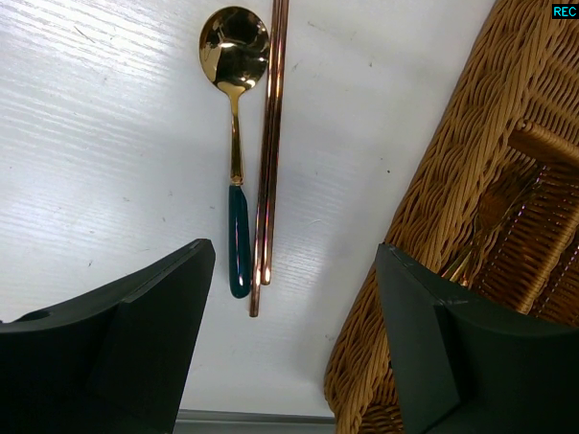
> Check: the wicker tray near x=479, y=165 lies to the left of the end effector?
no
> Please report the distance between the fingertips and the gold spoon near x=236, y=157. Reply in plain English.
Distance from the claw tips to the gold spoon near x=236, y=157 is estimated at 4.1 in.
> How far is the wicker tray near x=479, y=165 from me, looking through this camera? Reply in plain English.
From where the picture was taken, the wicker tray near x=479, y=165 is about 8.6 in away.
